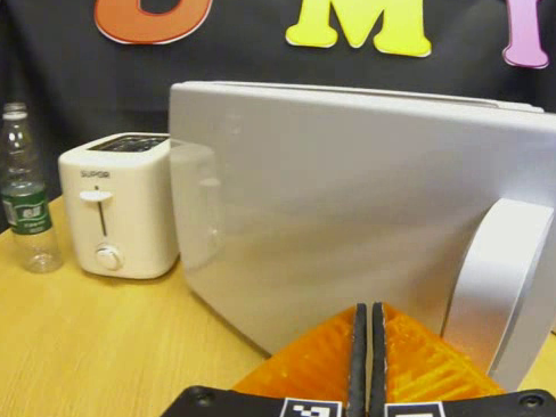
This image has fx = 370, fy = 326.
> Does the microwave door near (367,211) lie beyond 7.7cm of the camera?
yes
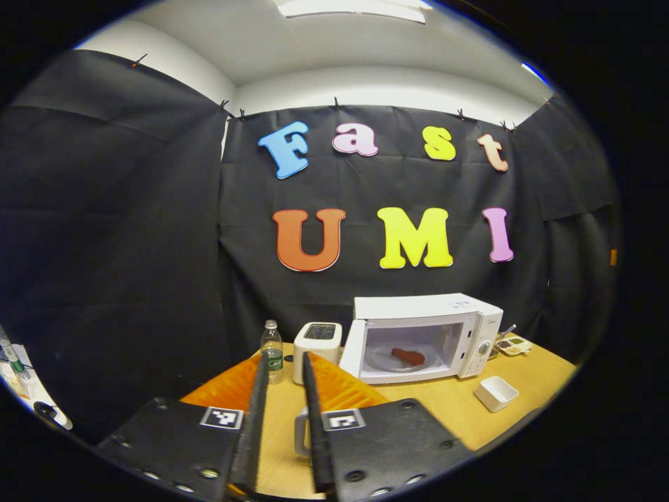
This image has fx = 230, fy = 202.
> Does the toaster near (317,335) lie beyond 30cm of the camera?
yes
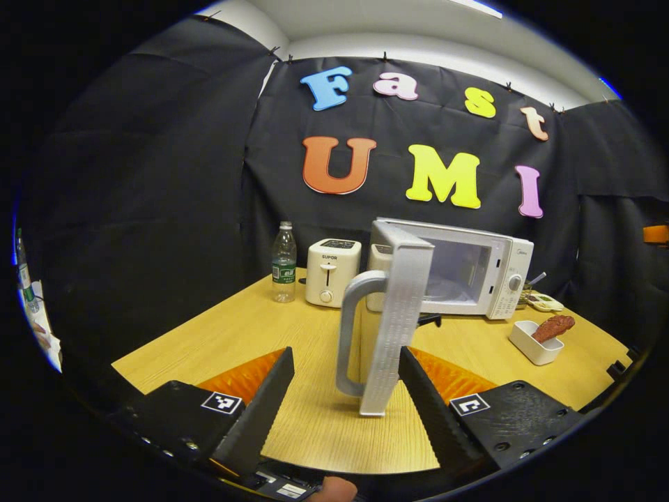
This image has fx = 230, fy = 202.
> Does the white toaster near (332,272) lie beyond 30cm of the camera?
yes
